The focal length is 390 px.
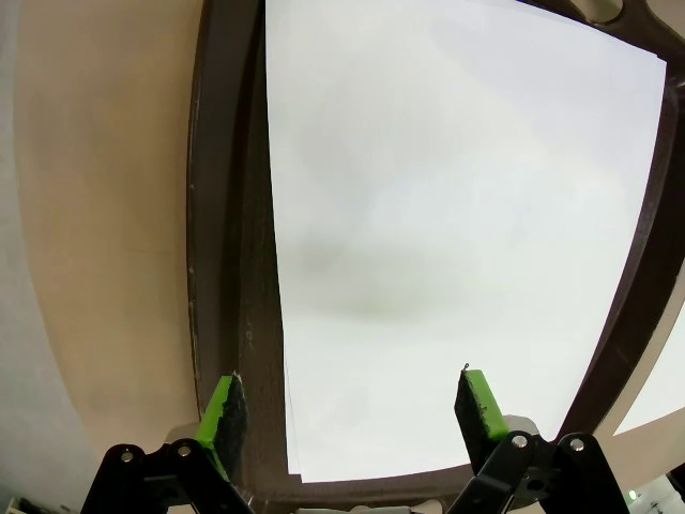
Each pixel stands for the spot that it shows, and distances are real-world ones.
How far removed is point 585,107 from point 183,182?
0.20 meters

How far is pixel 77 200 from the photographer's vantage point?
0.16m

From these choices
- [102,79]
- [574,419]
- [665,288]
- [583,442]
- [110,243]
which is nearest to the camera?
[583,442]

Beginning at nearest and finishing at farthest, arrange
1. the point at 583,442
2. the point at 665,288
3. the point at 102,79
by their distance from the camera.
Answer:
the point at 583,442, the point at 102,79, the point at 665,288

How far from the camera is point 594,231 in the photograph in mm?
192

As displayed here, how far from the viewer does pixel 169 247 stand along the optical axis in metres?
0.17

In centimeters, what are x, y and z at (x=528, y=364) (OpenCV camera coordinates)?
(12.3, 6.9, 22.9)

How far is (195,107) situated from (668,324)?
0.38m

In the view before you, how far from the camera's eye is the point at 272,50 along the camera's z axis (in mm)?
140

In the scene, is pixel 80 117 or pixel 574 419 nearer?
pixel 80 117

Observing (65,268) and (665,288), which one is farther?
(665,288)

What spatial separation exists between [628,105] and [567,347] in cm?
16.1

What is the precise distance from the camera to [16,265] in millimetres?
168

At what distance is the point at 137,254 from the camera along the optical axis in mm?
174

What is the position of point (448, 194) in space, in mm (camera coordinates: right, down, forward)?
(50, -31, 174)

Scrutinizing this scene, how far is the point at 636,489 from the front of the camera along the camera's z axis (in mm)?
429

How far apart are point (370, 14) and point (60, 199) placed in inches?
6.70

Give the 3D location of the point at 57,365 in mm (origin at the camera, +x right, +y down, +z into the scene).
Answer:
(-187, 70, 200)

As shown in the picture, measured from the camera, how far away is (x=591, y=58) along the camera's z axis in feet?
0.49

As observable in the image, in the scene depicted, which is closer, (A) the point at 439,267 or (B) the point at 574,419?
(A) the point at 439,267

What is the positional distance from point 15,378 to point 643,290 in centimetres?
46.5

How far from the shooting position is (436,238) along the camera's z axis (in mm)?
182

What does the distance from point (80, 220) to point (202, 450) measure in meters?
0.14
